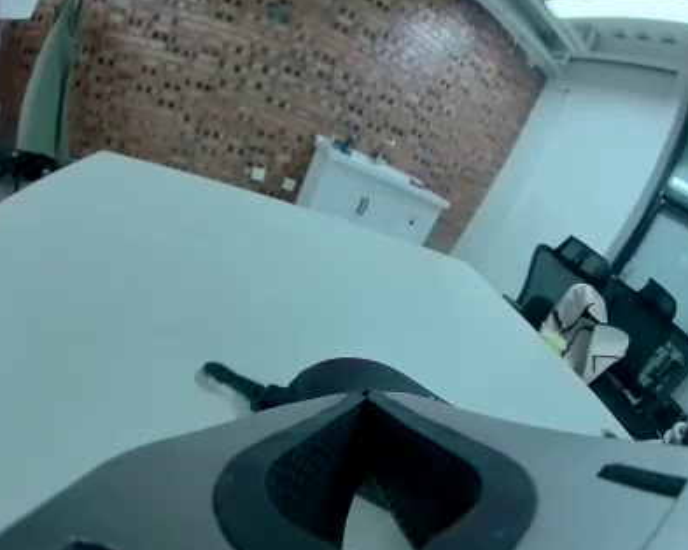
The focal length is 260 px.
[request] Which object, point (384, 142) or point (557, 386), has more distance to the camera?
[reply] Between point (384, 142) and point (557, 386), the greater distance from the camera belongs to point (384, 142).
[request] Checking: how far is point (314, 179) from my camera right now? Report lengths in m.
[reply] Looking through the camera, point (314, 179) is about 1.68 m away.
[request] What's the depth to point (303, 69)? Report lengths in m.
[reply] Along the camera's viewing axis, point (303, 69) is 1.51 m out.
[request] Along the viewing direction, how far away is point (149, 254)? Report lengths in m.
[reply] The camera's distance to point (149, 254) comes out to 0.22 m.
[request] Give me the depth of point (128, 398). Report lengths in m.
[reply] The depth of point (128, 398) is 0.13 m.
[request] What's the range from the camera to point (167, 93)? Report lengths in m.
[reply] Point (167, 93) appears at a camera distance of 1.38 m.
